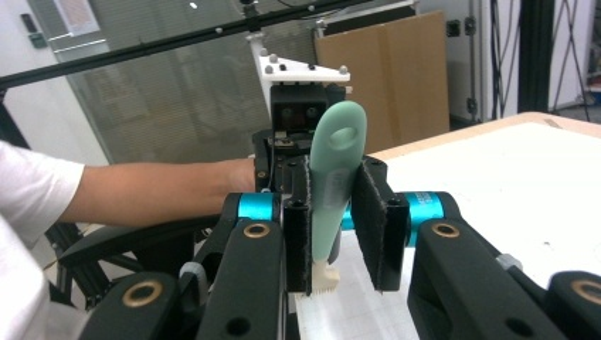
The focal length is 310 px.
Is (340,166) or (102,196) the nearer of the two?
(340,166)

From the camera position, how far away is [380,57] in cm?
170.4

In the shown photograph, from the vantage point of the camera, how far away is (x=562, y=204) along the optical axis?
35.5 centimetres

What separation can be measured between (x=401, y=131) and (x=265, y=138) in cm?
176.5

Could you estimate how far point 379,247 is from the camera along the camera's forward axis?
0.084 meters

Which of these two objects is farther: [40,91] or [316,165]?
[40,91]

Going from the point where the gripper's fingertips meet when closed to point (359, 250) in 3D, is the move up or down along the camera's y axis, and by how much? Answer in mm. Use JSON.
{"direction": "down", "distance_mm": 90}

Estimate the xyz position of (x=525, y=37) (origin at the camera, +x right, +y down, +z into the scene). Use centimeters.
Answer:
(89.1, -52.3, 121.1)

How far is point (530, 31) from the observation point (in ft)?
3.891

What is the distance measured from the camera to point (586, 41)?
197.8cm

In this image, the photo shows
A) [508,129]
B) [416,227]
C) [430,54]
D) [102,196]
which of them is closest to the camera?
[416,227]

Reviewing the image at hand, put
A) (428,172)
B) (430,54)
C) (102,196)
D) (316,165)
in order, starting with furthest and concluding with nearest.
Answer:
(430,54) → (428,172) → (102,196) → (316,165)

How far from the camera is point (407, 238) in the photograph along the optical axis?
0.082 m

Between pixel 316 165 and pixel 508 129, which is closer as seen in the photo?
pixel 316 165

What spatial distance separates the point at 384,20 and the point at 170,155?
179.2 centimetres

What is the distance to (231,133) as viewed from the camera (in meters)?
2.456

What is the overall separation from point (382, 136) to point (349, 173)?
182.3 centimetres

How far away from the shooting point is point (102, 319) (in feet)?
0.157

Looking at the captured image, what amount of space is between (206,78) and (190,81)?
0.116m

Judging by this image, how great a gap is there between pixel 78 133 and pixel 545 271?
108.38 inches

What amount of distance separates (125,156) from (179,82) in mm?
712

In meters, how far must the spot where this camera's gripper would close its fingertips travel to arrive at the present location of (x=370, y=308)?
0.220

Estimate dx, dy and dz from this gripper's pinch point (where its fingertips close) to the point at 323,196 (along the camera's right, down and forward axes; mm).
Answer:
(0, 3, 2)

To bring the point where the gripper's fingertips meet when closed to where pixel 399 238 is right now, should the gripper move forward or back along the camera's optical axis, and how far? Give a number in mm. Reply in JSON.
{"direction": "back", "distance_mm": 31}

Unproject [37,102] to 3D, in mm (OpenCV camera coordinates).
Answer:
(-1854, -471, 2157)

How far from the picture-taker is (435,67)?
180.6 cm

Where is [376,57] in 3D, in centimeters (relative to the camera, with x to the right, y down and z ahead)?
(42.0, -62.0, 169.8)
